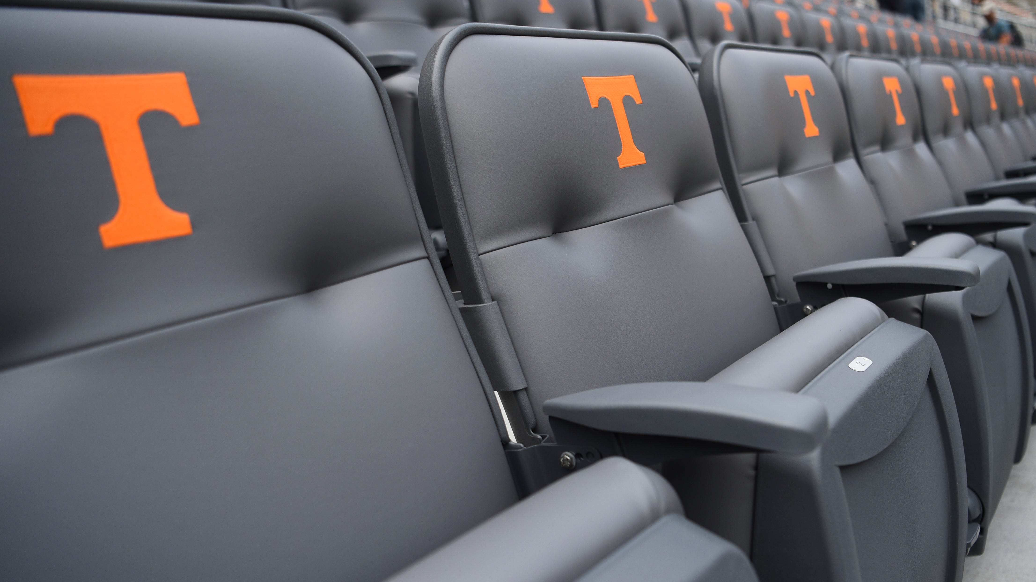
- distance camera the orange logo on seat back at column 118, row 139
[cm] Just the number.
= 61.0
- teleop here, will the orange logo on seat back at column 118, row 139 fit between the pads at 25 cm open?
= Yes
